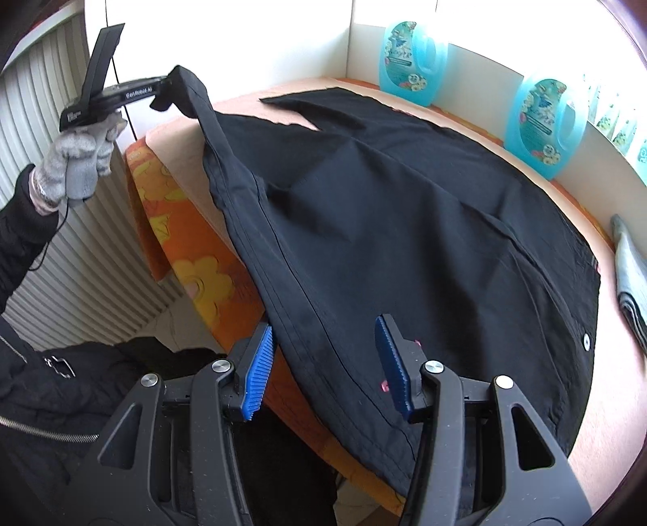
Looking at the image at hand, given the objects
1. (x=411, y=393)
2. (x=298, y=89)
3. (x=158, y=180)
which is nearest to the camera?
(x=411, y=393)

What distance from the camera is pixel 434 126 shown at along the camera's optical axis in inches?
14.47

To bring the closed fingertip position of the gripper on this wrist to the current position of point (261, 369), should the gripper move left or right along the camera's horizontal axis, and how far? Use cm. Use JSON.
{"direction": "left", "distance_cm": 2.5}

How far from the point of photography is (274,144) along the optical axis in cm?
28.6

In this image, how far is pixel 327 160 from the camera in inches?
9.04

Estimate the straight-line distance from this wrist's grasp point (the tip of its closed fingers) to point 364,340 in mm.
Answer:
36

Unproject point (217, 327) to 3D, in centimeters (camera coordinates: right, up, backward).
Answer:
(-7.2, -4.8, -15.4)

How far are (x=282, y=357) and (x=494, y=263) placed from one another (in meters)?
0.178

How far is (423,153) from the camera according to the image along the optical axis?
30.2 cm

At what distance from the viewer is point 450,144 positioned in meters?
0.335

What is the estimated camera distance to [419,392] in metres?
0.068

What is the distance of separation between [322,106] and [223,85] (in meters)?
0.270

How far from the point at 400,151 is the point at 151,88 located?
0.317 metres

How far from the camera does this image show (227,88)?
0.439 meters

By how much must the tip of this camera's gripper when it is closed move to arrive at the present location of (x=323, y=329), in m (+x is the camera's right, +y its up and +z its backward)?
(-0.002, -0.002, 0.000)

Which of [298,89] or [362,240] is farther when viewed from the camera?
[298,89]

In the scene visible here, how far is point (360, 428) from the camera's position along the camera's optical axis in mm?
101

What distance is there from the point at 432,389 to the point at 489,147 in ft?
1.612

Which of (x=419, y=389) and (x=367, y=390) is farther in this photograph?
(x=367, y=390)

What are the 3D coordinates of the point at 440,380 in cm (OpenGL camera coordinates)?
(3.7, -4.0, -6.7)

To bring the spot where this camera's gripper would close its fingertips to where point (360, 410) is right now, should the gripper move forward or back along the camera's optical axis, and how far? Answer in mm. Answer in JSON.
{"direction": "back", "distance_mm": 22}

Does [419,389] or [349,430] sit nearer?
[419,389]

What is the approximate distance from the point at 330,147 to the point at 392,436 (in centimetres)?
25.4

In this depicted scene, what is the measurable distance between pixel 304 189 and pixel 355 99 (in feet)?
1.186

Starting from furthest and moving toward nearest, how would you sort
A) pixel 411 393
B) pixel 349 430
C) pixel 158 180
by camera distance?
1. pixel 158 180
2. pixel 349 430
3. pixel 411 393

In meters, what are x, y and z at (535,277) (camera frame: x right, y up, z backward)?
(0.187, -0.018, -0.160)

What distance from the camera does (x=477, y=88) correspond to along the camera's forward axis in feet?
1.318
